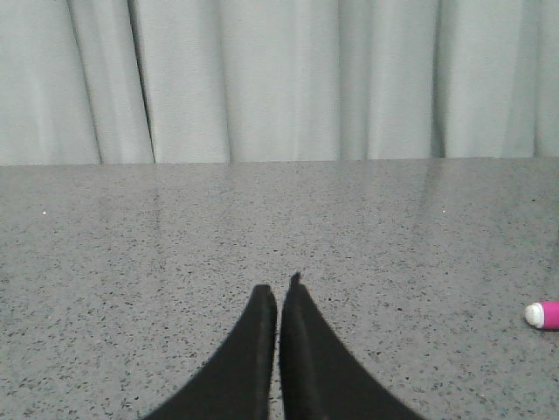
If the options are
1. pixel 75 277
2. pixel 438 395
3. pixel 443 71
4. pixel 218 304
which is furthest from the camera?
pixel 443 71

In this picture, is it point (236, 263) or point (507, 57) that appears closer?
point (236, 263)

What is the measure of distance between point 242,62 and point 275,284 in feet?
1.246

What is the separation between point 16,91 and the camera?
56.3 centimetres

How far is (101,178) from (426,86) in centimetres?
45.2

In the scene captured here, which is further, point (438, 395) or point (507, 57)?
point (507, 57)

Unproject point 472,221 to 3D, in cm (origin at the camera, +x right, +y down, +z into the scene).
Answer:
(18.4, 2.8, 41.5)

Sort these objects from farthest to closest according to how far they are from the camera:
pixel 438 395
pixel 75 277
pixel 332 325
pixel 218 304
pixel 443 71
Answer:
1. pixel 443 71
2. pixel 75 277
3. pixel 218 304
4. pixel 332 325
5. pixel 438 395

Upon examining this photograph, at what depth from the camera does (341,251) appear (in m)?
0.359

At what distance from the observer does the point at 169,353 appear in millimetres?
246

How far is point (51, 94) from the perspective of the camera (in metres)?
0.565

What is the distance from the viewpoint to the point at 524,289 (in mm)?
306

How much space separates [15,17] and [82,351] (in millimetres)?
461

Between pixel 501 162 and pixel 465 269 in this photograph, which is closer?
pixel 465 269

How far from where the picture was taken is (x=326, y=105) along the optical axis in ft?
1.927

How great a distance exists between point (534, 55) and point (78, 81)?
2.005 ft

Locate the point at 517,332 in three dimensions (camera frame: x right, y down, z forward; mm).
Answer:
(143, 84, 261)

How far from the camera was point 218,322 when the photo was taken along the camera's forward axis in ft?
0.890

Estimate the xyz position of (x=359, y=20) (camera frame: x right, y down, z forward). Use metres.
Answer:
(0.106, -0.229, 0.577)

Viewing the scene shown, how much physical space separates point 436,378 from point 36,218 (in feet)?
1.279

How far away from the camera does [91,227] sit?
40.8 centimetres

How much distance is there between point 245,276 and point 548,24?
1.892 feet

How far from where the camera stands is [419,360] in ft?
0.788
